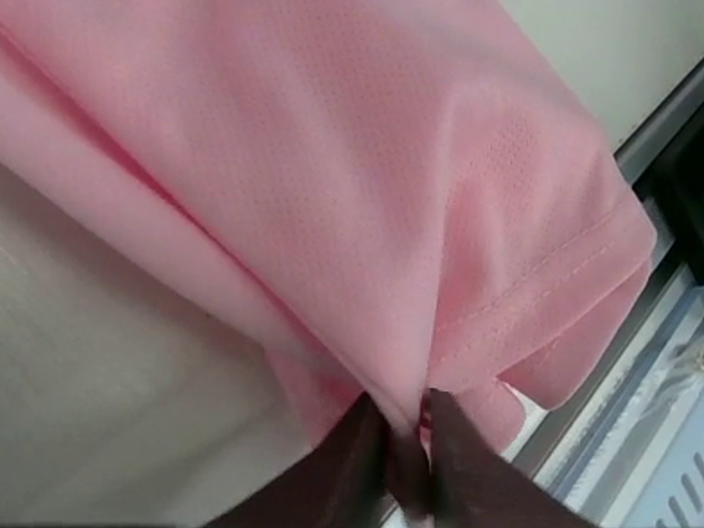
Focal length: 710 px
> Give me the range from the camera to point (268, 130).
Approximately 5.9 inches.
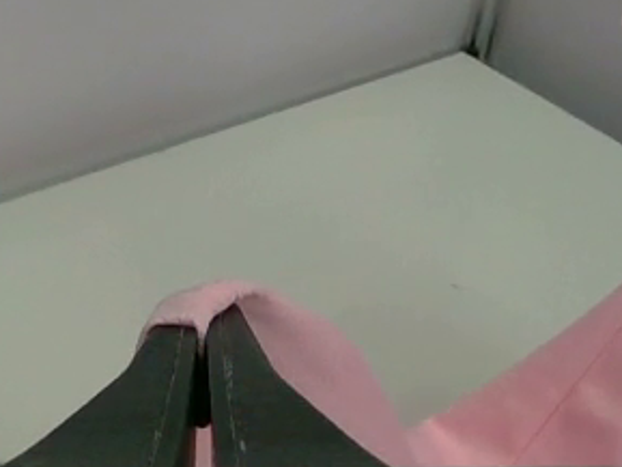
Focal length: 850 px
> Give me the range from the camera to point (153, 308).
Approximately 25.2 inches.
